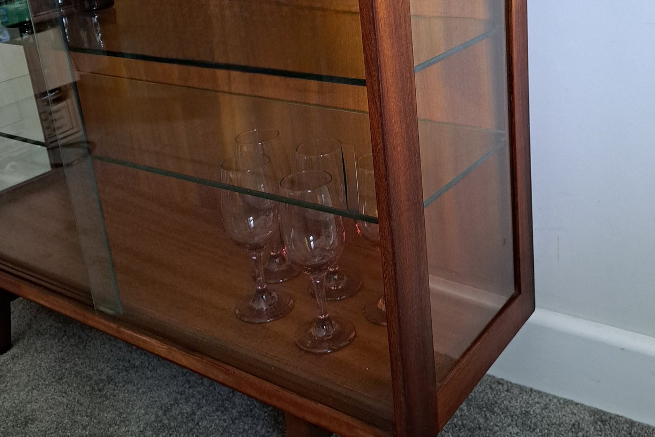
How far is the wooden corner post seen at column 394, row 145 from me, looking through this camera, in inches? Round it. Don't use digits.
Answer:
Thirty-five inches.
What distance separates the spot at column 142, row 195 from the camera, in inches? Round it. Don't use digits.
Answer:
Forty-seven inches.
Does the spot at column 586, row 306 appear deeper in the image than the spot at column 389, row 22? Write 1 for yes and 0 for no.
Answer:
1
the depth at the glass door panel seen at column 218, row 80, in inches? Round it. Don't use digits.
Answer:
Forty-seven inches.
